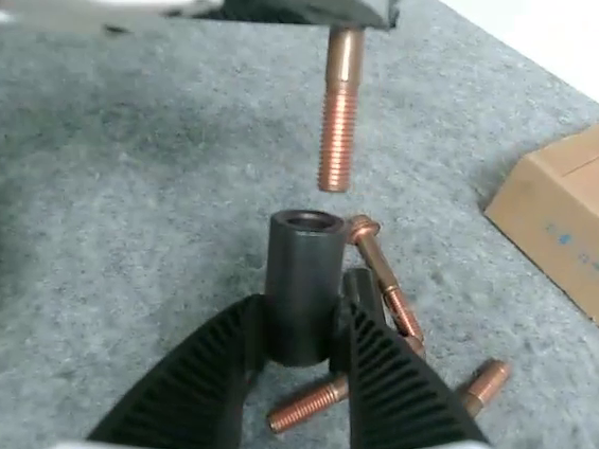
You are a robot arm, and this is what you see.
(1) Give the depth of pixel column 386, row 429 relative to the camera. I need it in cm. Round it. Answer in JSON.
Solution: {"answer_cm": 8}
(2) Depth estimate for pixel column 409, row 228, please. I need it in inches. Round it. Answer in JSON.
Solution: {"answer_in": 11}
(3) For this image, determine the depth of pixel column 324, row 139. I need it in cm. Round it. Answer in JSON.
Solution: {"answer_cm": 13}
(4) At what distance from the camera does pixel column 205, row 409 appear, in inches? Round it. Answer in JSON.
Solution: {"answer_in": 3}
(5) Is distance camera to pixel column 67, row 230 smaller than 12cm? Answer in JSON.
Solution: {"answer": false}
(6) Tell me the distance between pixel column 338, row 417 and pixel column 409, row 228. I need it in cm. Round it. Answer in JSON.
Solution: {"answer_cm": 12}
